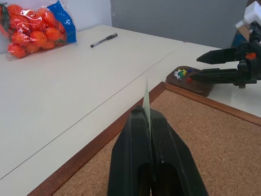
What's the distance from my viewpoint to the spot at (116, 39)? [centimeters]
56.2 cm.

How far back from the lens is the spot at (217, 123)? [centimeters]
Somewhere near 22.5 cm.

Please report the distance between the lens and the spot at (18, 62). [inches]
16.4 in from the camera.

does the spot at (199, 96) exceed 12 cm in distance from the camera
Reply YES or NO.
YES

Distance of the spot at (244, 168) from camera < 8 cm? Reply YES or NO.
NO

